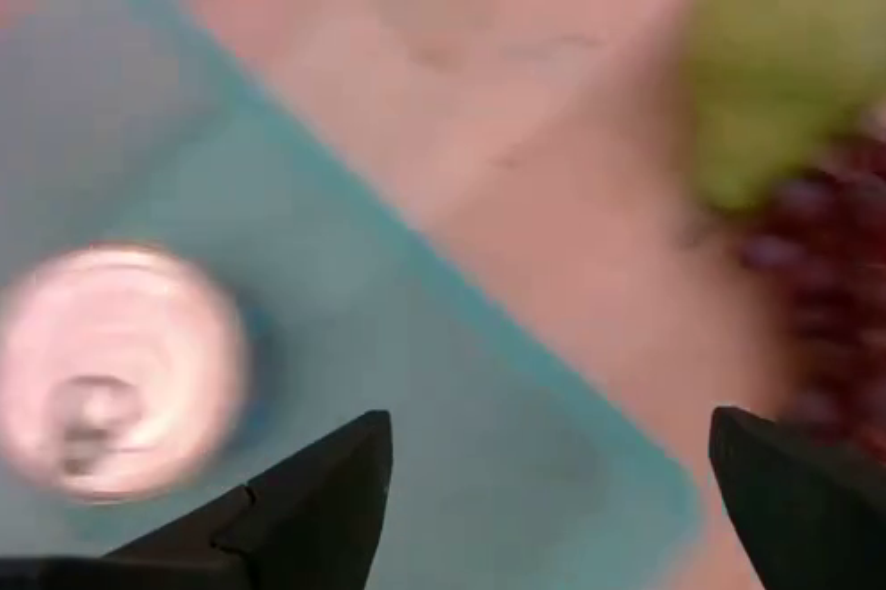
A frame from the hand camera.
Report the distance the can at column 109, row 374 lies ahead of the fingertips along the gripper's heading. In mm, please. 68 millimetres or so.
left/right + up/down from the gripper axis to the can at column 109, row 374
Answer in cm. The gripper should go 13 centimetres to the left and 2 centimetres down.
